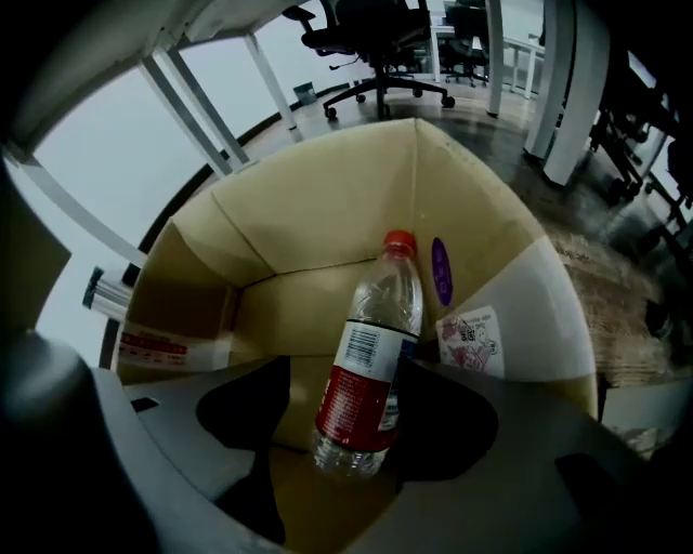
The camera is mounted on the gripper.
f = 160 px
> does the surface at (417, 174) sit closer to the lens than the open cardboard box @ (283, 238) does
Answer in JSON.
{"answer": true}
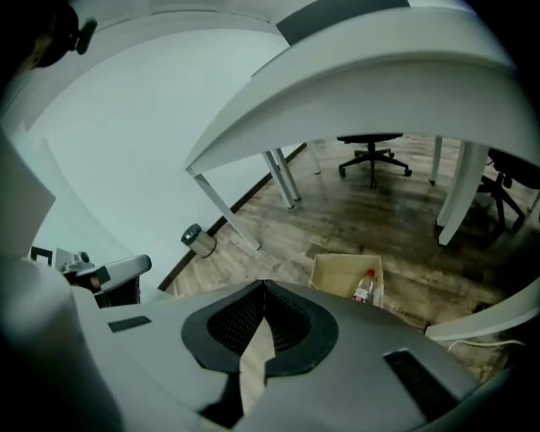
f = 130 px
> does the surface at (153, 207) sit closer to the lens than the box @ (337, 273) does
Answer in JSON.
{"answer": false}
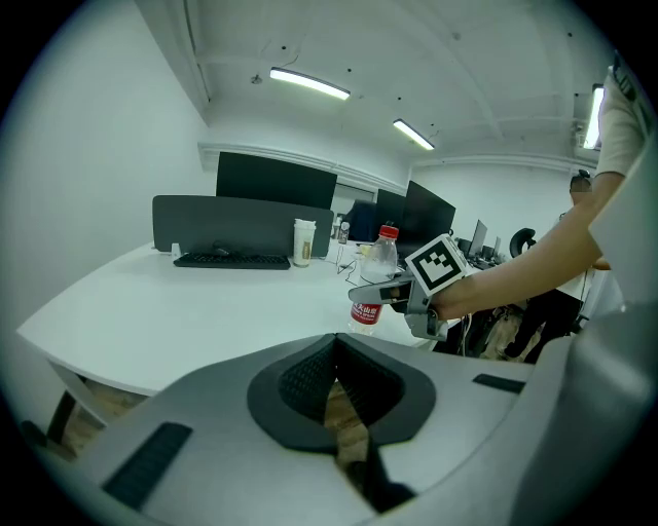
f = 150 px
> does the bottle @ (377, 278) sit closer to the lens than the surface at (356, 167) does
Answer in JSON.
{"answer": true}
